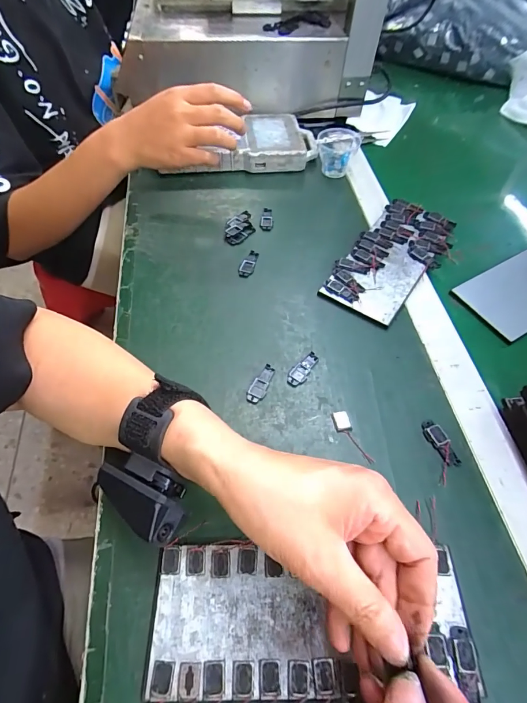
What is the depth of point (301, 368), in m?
0.35
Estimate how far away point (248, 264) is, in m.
0.42
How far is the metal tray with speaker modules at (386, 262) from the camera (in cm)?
42.5
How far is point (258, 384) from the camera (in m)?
0.34
